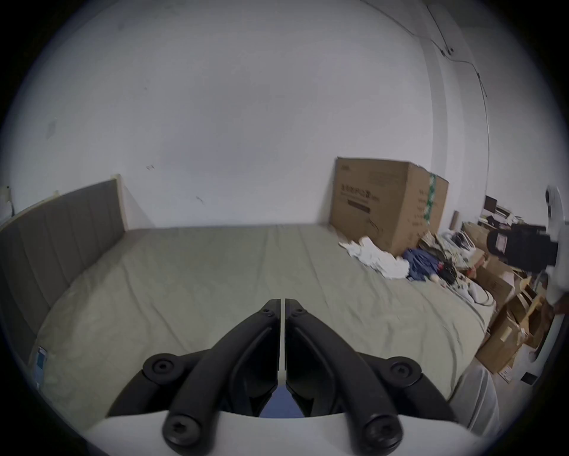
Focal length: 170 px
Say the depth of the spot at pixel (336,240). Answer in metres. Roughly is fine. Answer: 0.96 metres
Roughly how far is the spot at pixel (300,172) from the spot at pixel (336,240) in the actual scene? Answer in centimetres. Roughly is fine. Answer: 51 centimetres
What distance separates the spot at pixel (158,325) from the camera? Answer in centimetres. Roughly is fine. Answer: 32 centimetres
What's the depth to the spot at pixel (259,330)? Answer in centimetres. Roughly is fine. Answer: 7 centimetres
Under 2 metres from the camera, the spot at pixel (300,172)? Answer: yes
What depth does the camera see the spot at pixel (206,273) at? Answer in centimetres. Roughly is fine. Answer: 57 centimetres
